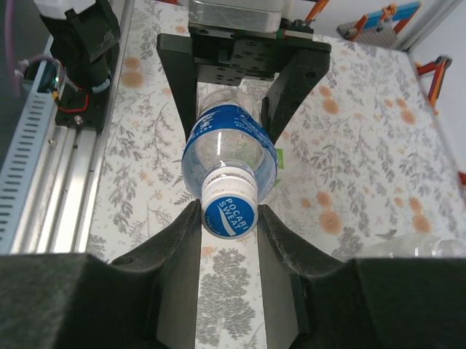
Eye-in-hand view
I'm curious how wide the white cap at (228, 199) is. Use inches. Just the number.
1.1
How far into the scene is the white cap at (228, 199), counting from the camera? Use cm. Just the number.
13.7
